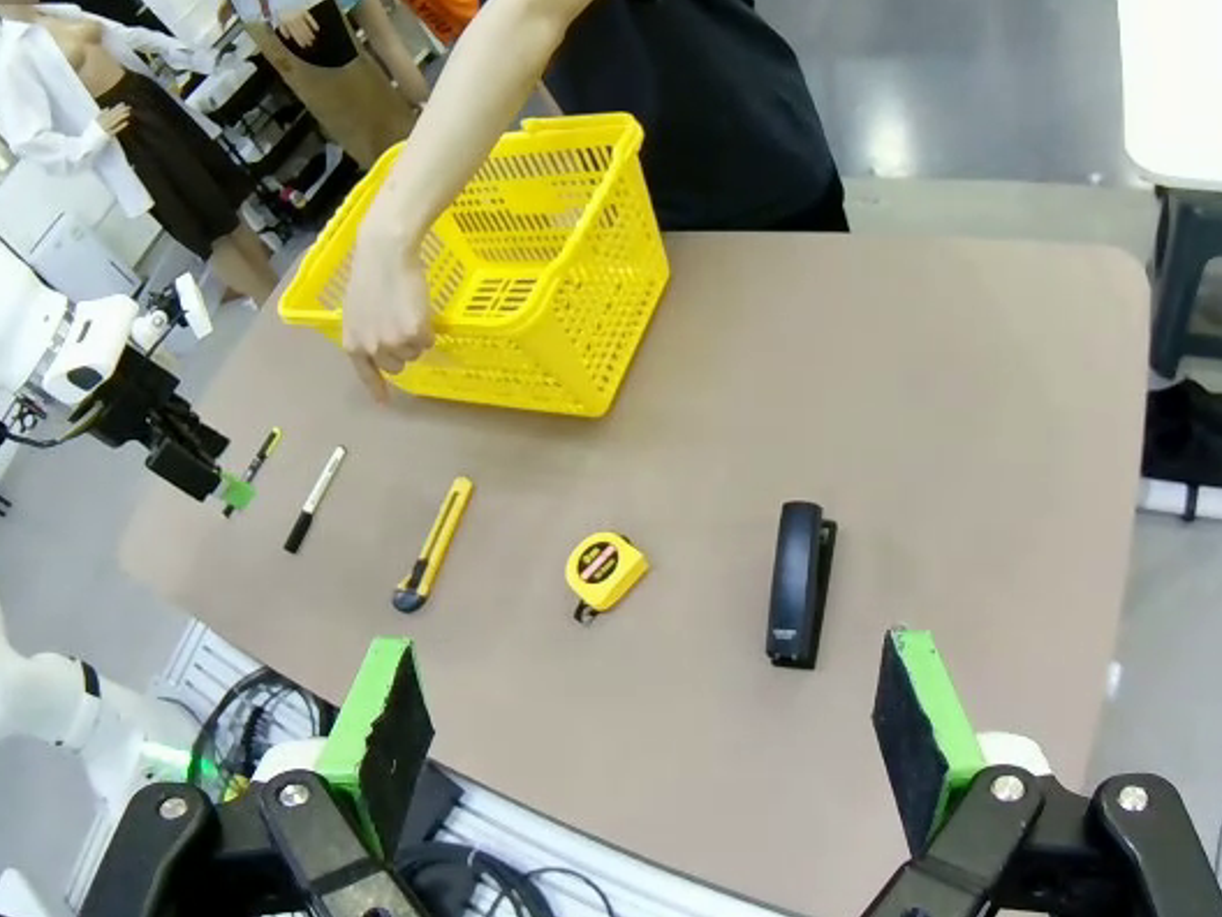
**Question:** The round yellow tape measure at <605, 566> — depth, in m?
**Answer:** 0.677 meters

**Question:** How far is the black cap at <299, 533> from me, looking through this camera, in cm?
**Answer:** 87.5 centimeters

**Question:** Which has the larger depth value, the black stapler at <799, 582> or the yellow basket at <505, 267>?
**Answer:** the yellow basket

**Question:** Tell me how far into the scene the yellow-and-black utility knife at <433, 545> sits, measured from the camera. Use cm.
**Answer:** 78.1 centimeters

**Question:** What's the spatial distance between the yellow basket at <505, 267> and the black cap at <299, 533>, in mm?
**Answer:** 394 millimeters

